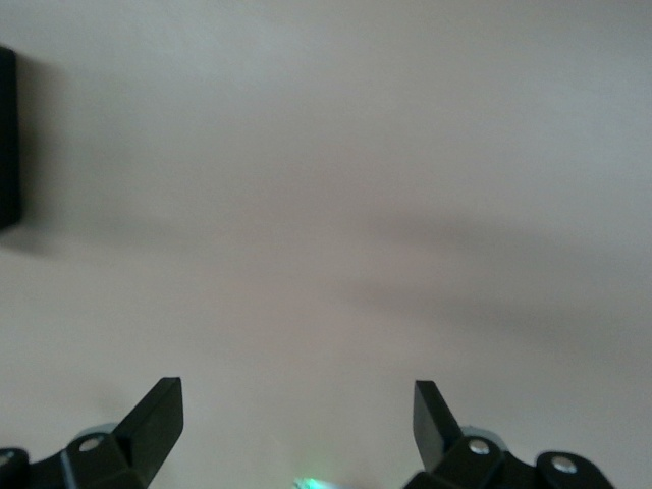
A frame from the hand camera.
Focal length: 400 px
- How far off is the spot at pixel 88,197 from whoever took this picture? Tell me briefly.
- Approximately 509 mm.
- How far off is the spot at pixel 379,441 from whoever took this picture? Answer in a sentence.
- It's 600 mm away.
- Which sits closer to the camera, the spot at pixel 261,31 or the spot at pixel 311,394, in this frame? Answer in a sentence.
- I'd say the spot at pixel 261,31.
- Does the spot at pixel 470,63 appear deeper in the image than the spot at pixel 557,400? True or false?
- False
- depth from camera for the spot at pixel 77,111
Tell me briefly.
- About 477 mm.
